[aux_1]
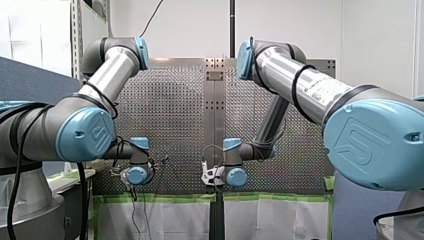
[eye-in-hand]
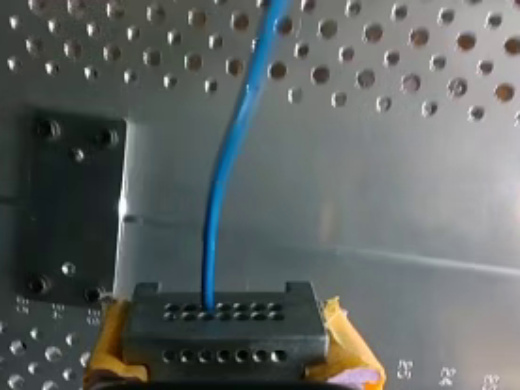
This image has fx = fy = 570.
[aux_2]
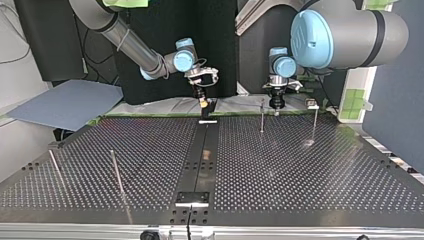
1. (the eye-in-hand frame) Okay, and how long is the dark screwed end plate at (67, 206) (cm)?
9.6cm.
